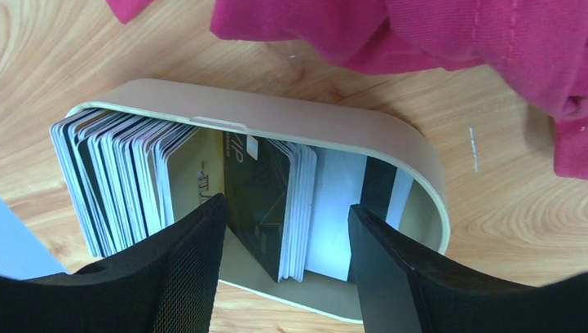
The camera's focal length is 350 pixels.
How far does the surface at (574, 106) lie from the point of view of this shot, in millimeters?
The depth of the surface at (574, 106) is 93mm.
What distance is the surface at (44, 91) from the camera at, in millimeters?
The surface at (44, 91) is at a depth of 226mm.
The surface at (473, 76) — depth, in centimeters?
The camera sees the surface at (473, 76) at a depth of 14.1cm.
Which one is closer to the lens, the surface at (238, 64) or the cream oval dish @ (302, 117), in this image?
In this photo, of the surface at (238, 64) and the cream oval dish @ (302, 117), the one closer to the camera is the cream oval dish @ (302, 117).
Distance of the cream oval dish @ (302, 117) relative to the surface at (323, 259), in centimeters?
As the crow flies, the surface at (323, 259) to the cream oval dish @ (302, 117) is 8.2cm.
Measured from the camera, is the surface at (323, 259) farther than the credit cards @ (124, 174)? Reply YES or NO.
YES
